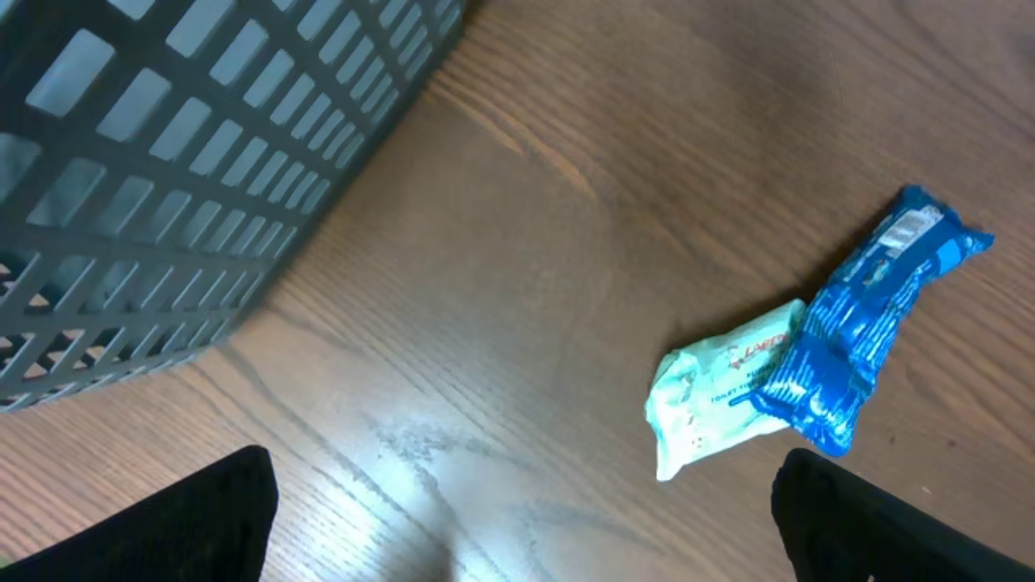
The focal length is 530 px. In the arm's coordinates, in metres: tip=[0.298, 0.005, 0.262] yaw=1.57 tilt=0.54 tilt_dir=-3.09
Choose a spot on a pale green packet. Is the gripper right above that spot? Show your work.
Pale green packet: at (702, 419)
Spot straight below the gripper: (530, 374)
Gap right in the picture ≈ 0.108 m
Gap up in the picture ≈ -0.024 m
Picture right, in the arm's axes = (cos(yaw), sin(yaw)) = (cos(1.57), sin(1.57)) = (0.001, 1.000)
Picture up, in the arm's axes = (-sin(yaw), cos(yaw)) = (-1.000, 0.001)
Move = gap right × picture right + gap up × picture up = 0.108 × (0.001, 1.000) + (-0.024) × (-1.000, 0.001) = (0.024, 0.108) m
Goal = tip + move = (0.298, 0.005) + (0.024, 0.108) = (0.322, 0.113) m
Distance to move = √(0.024² + 0.108²) = 0.111 m
Lined up (within 0.02 m)? 0.111 ≥ 0.02, so no
